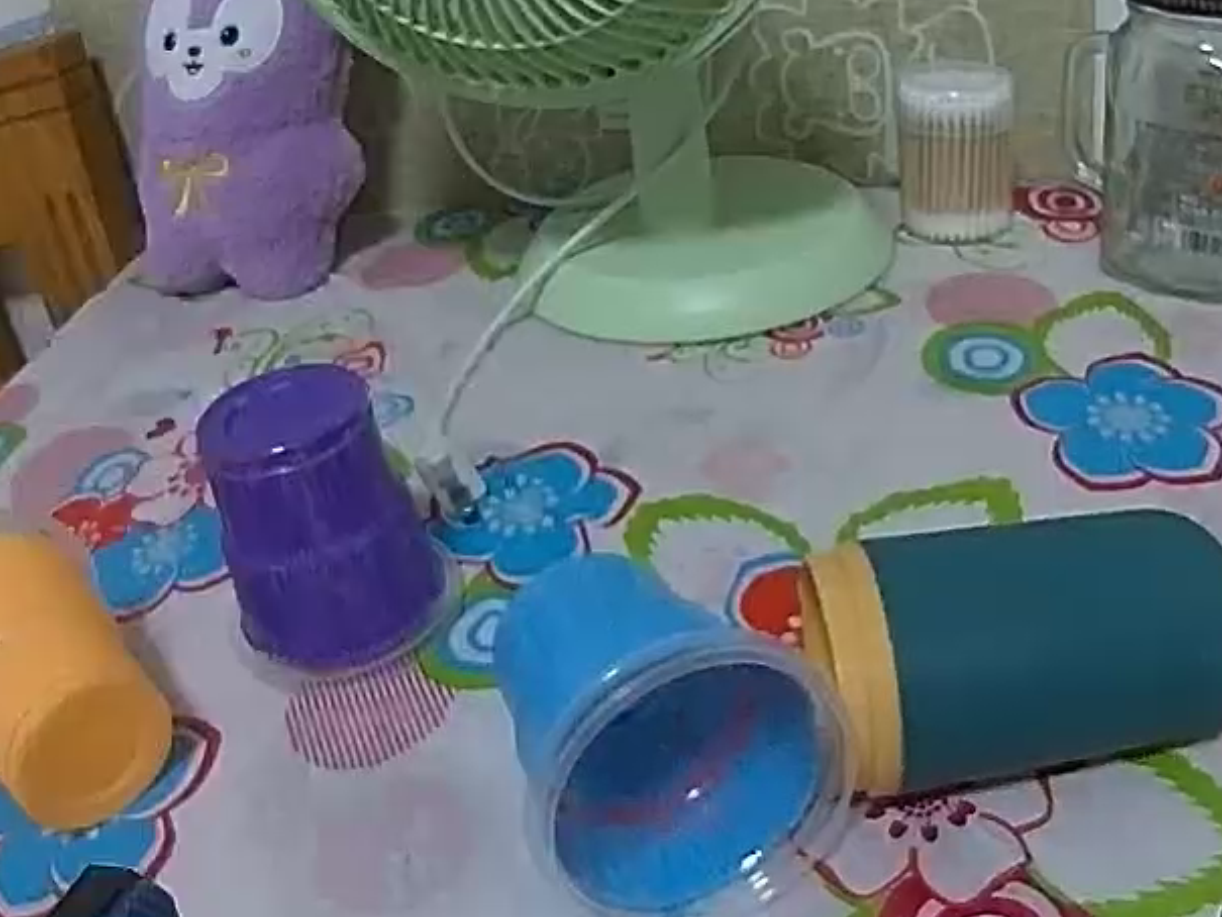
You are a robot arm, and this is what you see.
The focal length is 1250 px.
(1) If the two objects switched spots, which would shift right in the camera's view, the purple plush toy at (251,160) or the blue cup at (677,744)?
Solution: the purple plush toy
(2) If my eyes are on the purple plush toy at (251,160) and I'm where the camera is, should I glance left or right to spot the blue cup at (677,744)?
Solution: right
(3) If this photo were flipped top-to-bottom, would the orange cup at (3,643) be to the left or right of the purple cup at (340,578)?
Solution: left
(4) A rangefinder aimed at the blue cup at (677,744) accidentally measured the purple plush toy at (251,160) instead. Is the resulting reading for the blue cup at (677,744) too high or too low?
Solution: too high
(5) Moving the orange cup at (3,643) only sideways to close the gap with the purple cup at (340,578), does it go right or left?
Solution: right
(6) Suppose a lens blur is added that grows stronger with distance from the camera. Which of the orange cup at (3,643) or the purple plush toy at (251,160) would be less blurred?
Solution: the orange cup
